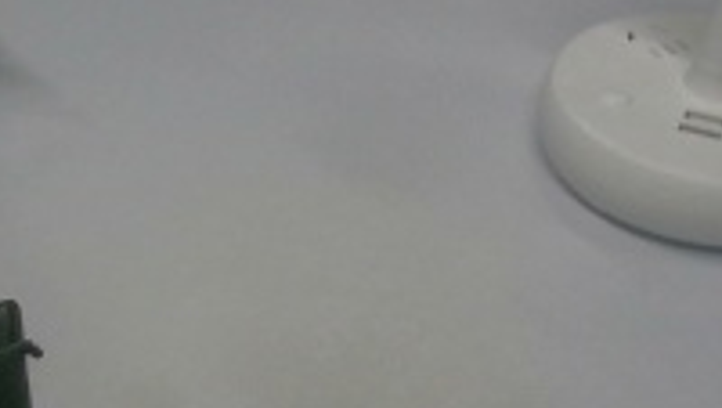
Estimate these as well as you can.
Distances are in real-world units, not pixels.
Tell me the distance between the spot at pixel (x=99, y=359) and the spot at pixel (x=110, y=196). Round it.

8 cm.

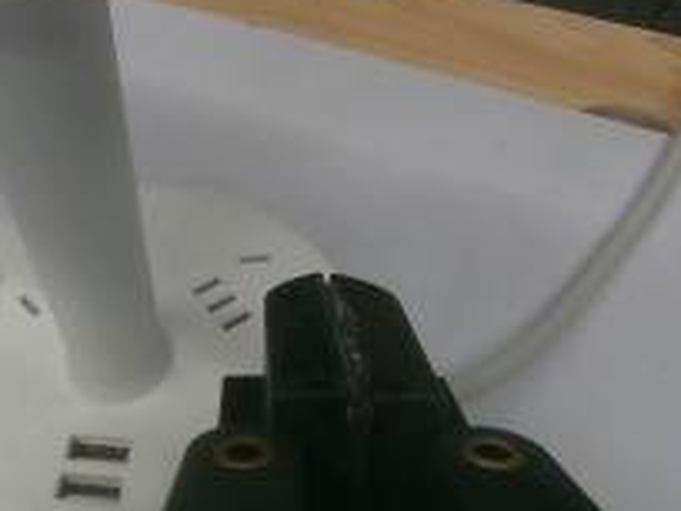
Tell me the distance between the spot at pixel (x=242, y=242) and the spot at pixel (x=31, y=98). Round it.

9 cm.

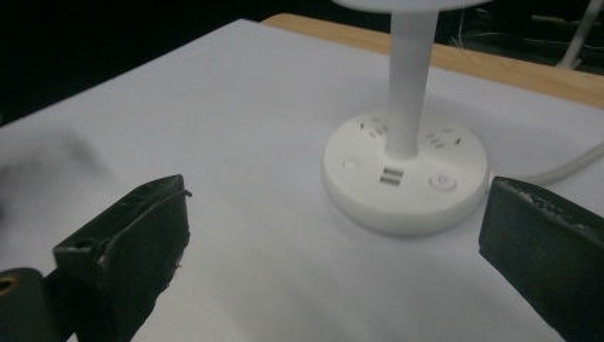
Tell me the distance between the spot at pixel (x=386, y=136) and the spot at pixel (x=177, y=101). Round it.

27 cm.

